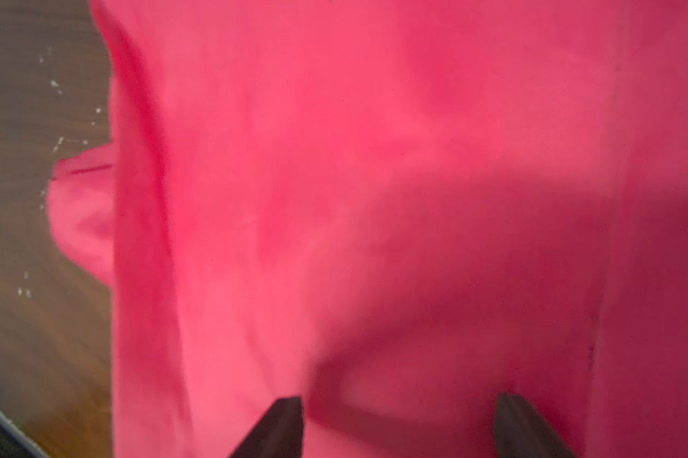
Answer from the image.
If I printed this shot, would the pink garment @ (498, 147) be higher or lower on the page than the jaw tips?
higher
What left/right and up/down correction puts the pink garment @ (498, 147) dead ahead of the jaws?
right 2.4 centimeters, up 6.3 centimeters
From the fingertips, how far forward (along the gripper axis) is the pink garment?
2.1 centimeters
